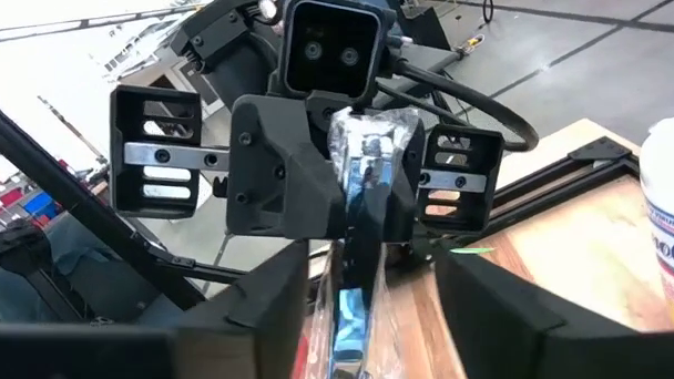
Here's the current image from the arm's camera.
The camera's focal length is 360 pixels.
What is the distance between the camera and the slim silvery wrapped stick at pixel (x=358, y=157) (millimetres)?
about 92 millimeters
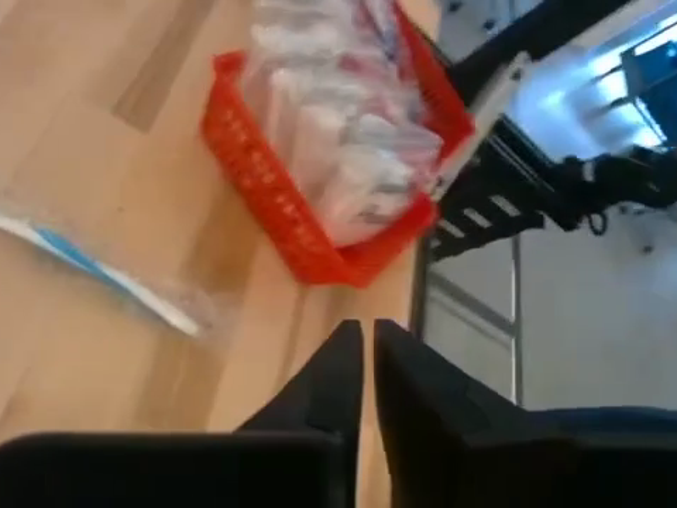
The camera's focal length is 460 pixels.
What is the distance between the camera and the surface at (x=295, y=191) (millimetres)?
about 262 millimeters
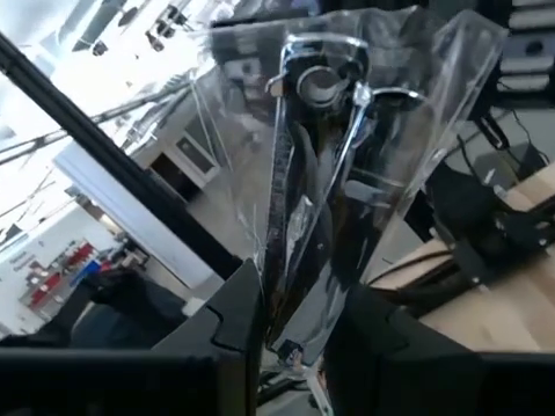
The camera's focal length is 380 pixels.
What is the distance between the camera and the surface at (x=260, y=205) (millimetres)?
about 79 millimeters
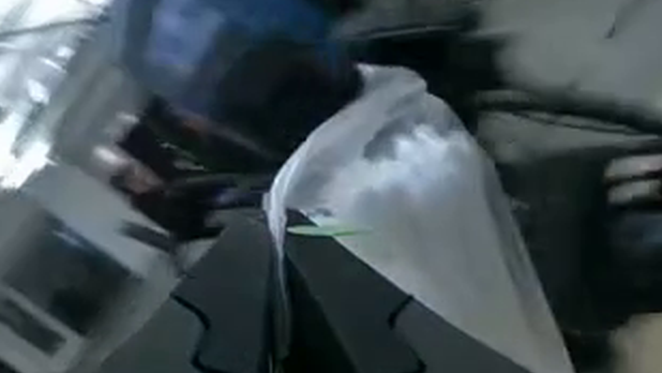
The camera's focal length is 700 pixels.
What is the distance between the camera and the surface at (x=52, y=110) (millimetres)?
about 4381 millimeters
